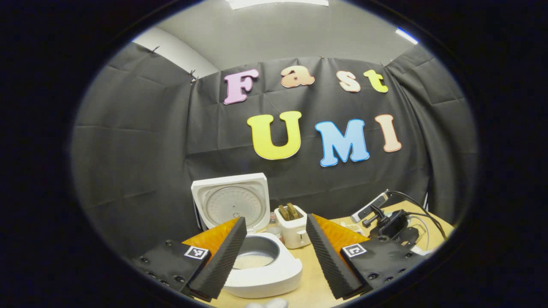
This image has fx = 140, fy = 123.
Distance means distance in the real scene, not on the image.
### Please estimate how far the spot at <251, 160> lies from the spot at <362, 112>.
0.891 m

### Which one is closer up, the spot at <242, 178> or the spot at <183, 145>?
the spot at <242, 178>

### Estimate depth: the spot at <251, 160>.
0.877 m

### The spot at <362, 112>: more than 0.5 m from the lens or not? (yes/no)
yes

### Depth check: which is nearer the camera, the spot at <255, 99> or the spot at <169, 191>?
the spot at <169, 191>

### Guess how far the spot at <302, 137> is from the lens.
0.857 m

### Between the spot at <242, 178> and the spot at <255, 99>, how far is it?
0.742 m

